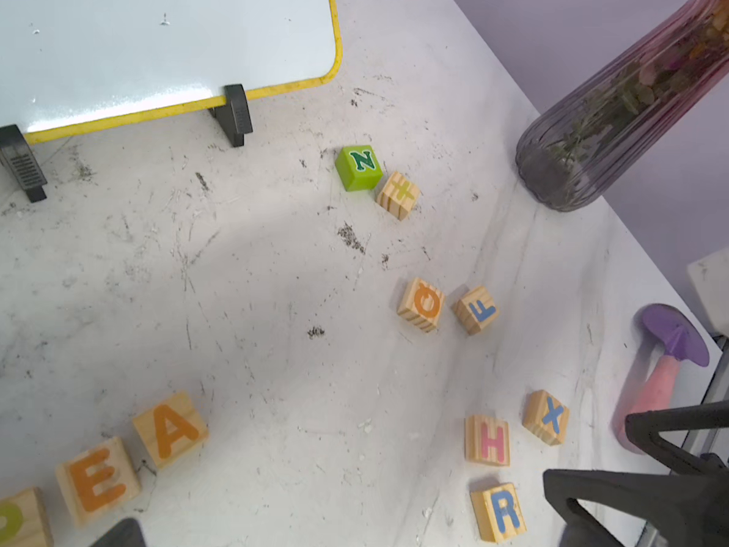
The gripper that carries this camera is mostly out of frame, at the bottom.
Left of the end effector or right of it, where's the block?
Left.
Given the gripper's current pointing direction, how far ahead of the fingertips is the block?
4.3 inches.
